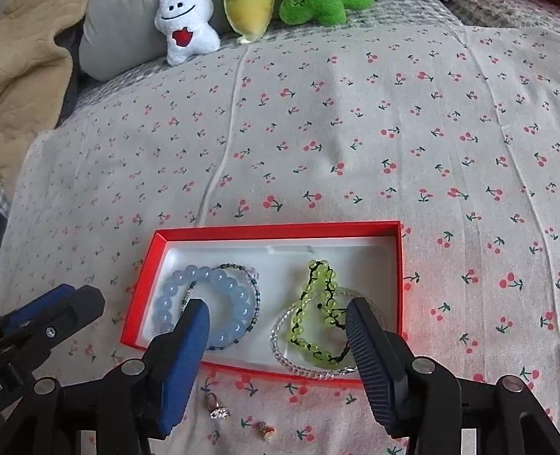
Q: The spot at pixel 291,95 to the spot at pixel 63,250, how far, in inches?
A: 13.8 inches
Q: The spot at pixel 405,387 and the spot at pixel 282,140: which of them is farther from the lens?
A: the spot at pixel 282,140
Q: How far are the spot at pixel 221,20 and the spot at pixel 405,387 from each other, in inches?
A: 24.8 inches
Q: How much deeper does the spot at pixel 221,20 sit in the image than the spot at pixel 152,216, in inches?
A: 7.4 inches
